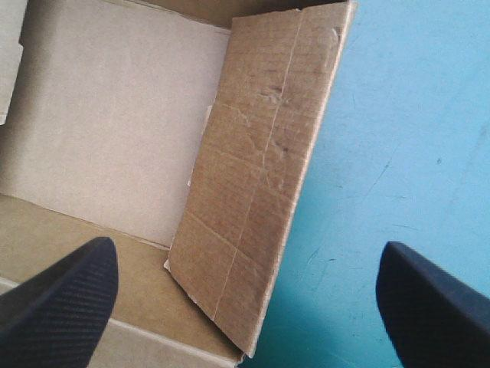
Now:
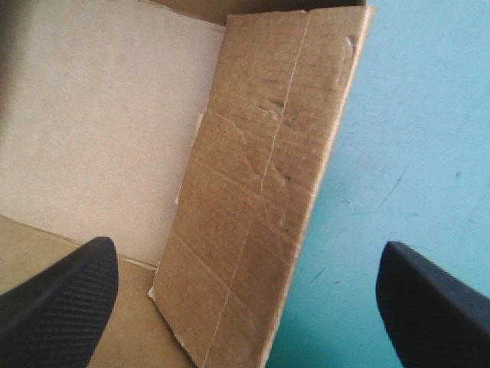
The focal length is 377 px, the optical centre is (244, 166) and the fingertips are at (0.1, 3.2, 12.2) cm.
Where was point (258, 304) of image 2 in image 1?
[261, 256]
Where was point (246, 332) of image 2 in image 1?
[251, 280]
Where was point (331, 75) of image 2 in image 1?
[321, 61]
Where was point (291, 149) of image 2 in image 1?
[288, 126]
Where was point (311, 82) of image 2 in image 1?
[305, 68]
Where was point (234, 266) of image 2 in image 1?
[240, 229]
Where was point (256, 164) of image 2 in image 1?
[258, 142]
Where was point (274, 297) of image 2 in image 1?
[274, 246]
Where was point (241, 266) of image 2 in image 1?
[246, 227]
